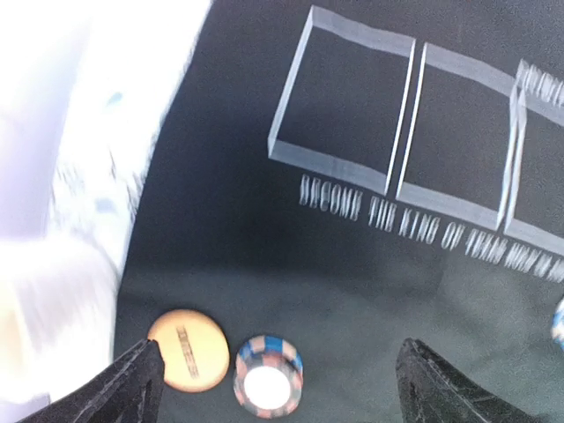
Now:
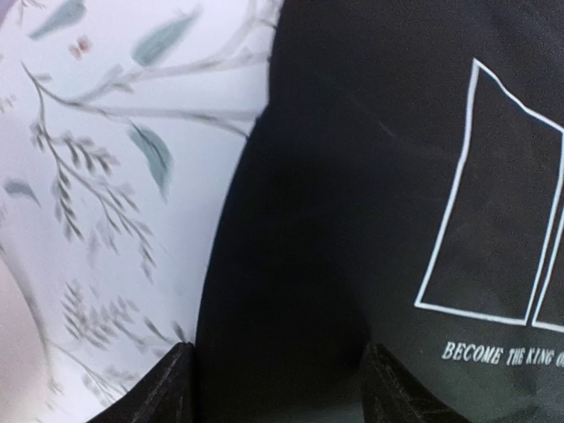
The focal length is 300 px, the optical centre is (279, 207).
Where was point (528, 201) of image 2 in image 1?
[430, 157]
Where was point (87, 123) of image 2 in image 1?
[142, 165]
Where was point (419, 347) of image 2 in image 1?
[353, 268]
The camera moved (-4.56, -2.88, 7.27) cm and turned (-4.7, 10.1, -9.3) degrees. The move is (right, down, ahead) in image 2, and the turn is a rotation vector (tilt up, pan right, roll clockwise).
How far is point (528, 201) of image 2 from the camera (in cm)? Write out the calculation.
Match in image 1: (430, 157)
Lens distortion: too large to triangulate
Depth ~ 10.3 cm
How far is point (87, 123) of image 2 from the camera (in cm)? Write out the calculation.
Match in image 1: (142, 165)
Lens distortion: too large to triangulate
Depth ~ 9.3 cm
